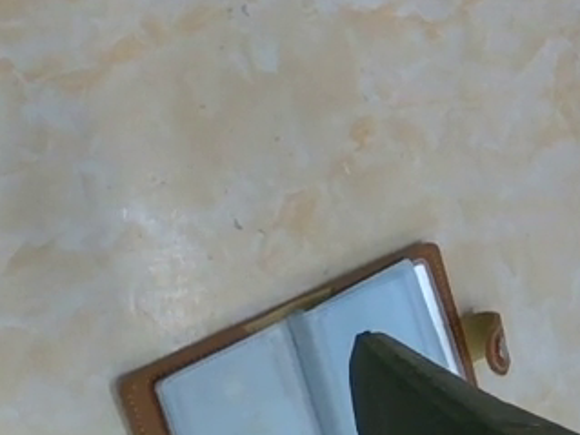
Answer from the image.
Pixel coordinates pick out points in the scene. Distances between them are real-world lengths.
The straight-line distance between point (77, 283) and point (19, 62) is 9cm.
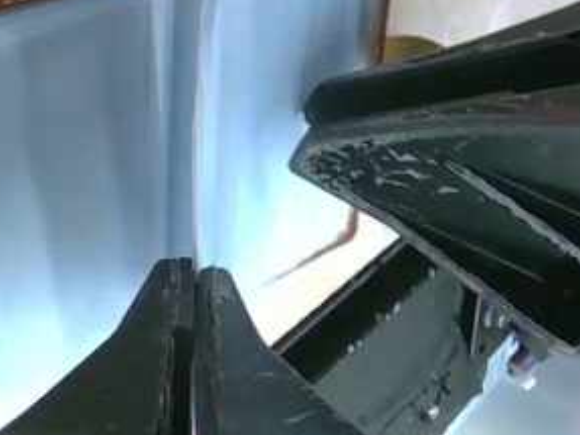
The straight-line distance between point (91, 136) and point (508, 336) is 35cm.
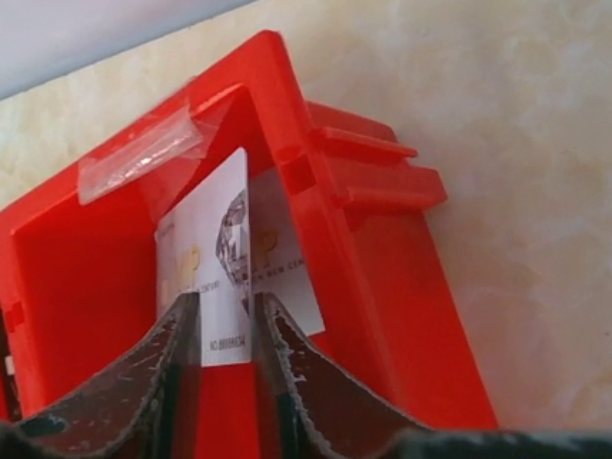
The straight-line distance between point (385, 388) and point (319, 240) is 3cm.
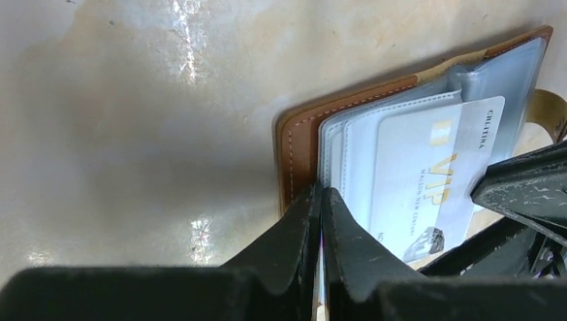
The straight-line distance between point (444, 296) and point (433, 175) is 15cm.
